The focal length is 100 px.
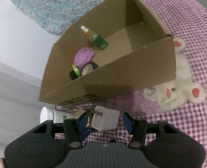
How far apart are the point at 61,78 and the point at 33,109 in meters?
0.98

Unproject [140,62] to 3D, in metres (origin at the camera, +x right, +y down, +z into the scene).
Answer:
(0.042, -0.025, 0.109)

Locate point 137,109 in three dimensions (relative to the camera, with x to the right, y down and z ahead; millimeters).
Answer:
(67, 49, 187)

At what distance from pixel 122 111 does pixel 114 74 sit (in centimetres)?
10.6

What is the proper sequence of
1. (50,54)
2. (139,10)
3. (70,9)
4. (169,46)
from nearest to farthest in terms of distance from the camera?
(169,46)
(139,10)
(50,54)
(70,9)

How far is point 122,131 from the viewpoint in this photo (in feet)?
0.63

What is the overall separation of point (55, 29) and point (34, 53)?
36.7 cm

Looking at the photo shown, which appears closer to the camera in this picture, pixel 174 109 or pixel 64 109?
pixel 174 109

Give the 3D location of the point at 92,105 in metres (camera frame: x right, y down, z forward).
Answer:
(-0.027, 0.054, 0.260)

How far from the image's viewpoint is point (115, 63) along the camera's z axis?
0.11m

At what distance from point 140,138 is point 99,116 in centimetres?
12.1

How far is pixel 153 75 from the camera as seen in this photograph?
0.456ft

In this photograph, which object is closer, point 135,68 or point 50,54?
point 135,68

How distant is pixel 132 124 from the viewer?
89 mm

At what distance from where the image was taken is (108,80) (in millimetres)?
147

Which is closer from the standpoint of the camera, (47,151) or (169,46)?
(47,151)

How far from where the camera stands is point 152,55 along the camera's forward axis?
97 millimetres

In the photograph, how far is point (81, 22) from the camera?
27.2cm

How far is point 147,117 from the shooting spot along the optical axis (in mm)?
170

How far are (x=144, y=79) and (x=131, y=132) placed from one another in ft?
0.29

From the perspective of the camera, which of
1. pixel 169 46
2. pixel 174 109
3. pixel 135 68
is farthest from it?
pixel 174 109

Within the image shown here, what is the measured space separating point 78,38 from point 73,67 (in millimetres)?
106

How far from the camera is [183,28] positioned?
0.17 m
